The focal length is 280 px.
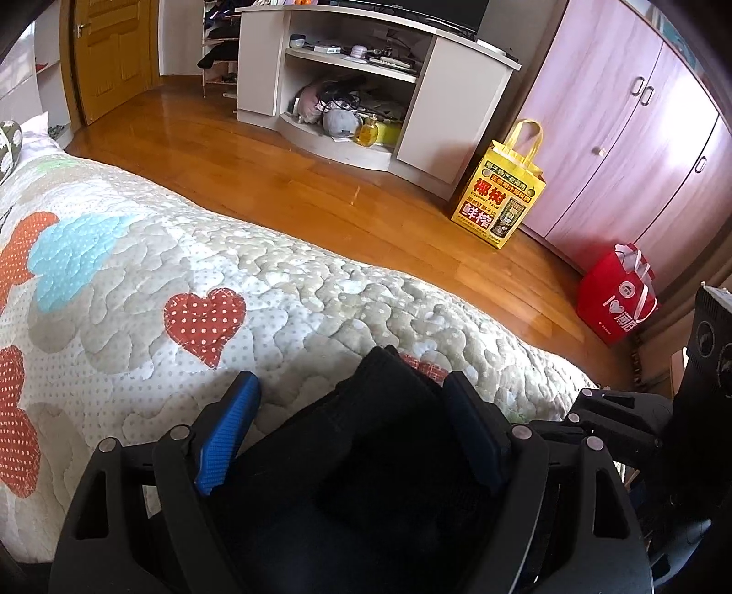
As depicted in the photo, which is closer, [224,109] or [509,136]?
[509,136]

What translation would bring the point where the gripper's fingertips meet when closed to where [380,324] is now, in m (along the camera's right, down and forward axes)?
(0.016, -0.021, 0.025)

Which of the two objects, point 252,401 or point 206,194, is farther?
point 206,194

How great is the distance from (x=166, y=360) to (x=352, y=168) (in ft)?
3.80

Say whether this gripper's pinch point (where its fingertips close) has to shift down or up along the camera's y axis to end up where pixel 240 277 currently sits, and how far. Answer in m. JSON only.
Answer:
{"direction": "up", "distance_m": 0.047}

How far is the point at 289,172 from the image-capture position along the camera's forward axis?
1023 millimetres

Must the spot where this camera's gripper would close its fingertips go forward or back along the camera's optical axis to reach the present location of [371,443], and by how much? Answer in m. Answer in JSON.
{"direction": "back", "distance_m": 0.031}

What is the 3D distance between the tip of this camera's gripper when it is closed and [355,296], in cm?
5.6

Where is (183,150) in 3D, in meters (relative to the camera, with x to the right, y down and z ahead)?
(-0.811, -0.713, 1.038)

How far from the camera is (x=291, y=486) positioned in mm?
82

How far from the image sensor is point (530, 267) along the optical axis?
995 mm

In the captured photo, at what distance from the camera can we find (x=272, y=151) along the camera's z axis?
110.0 cm

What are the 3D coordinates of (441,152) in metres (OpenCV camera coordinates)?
(0.348, -0.570, 0.956)

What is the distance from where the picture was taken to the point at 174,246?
5.99 inches

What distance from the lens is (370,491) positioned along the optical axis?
0.09 metres

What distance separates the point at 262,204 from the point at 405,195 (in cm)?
55.0

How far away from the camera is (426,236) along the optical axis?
0.95 m

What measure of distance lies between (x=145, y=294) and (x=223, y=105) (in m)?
1.87

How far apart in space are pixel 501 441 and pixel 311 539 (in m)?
0.07

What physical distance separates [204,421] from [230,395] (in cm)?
1.7

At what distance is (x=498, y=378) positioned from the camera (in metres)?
0.14

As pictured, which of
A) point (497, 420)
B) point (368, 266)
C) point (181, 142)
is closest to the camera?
point (497, 420)

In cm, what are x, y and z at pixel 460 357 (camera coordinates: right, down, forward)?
(5.8, 3.1, 14.1)

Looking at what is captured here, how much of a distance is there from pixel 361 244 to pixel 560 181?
881mm

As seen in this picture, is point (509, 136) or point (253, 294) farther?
point (509, 136)

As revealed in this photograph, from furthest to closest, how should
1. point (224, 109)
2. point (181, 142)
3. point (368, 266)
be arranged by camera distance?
point (224, 109), point (181, 142), point (368, 266)

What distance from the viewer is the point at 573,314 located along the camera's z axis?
0.90 m
